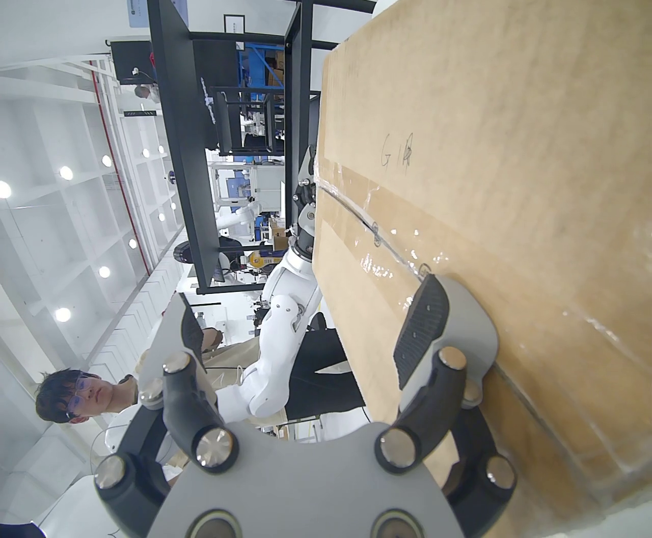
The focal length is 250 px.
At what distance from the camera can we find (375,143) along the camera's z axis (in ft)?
0.529

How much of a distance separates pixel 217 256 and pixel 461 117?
98.1cm

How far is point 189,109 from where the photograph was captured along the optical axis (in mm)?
686

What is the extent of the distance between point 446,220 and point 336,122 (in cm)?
16.0

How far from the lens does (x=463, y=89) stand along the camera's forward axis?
93mm

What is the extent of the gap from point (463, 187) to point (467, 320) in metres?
0.054

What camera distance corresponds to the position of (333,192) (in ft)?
0.803

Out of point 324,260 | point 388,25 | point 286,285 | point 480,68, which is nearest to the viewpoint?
point 480,68

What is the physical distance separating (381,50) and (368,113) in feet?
0.116

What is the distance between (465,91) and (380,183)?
2.88 inches

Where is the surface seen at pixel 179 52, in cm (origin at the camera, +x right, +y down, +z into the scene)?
(-37.1, -56.8, 59.9)

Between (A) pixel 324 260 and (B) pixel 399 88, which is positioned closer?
(B) pixel 399 88

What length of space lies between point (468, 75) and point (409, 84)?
1.57 inches

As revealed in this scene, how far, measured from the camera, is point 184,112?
25.28 inches

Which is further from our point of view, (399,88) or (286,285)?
(286,285)

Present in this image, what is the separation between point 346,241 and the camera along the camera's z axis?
22.8cm

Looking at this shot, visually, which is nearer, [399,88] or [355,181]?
[399,88]

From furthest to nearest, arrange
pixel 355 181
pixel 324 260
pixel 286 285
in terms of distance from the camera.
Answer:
pixel 286 285, pixel 324 260, pixel 355 181

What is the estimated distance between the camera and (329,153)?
244mm

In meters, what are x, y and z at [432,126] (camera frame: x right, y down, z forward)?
(0.052, -0.066, 0.111)

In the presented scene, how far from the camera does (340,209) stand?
0.234 m

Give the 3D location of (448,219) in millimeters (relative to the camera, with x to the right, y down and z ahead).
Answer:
(58, -21, 109)

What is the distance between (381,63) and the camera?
141mm
